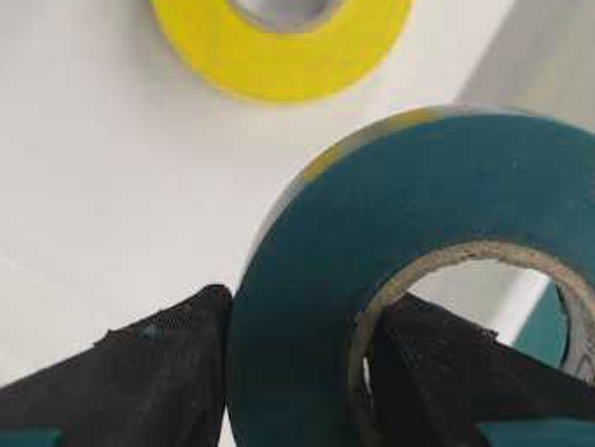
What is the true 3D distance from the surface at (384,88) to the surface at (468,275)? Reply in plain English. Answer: Approximately 6.2 centimeters.
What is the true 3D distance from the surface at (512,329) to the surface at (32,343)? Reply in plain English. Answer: Approximately 12.9 centimeters.
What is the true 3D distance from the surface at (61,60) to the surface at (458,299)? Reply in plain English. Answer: Approximately 13.2 centimeters.
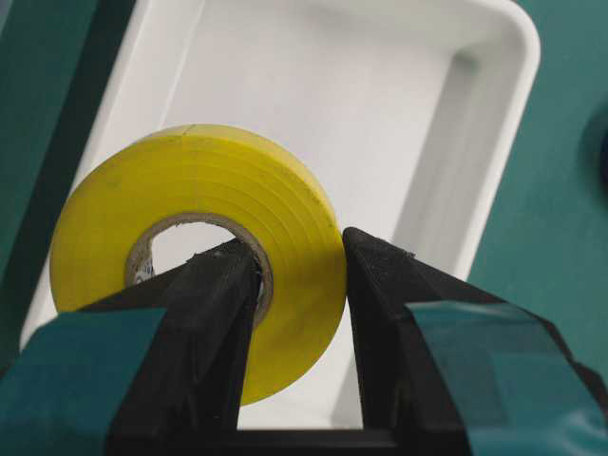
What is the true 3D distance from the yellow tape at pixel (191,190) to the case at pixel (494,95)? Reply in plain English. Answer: Approximately 27.0 centimeters.
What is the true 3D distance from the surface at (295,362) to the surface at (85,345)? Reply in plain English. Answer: Approximately 7.3 centimeters.
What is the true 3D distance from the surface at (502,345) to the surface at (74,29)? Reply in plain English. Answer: Approximately 36.0 centimeters.
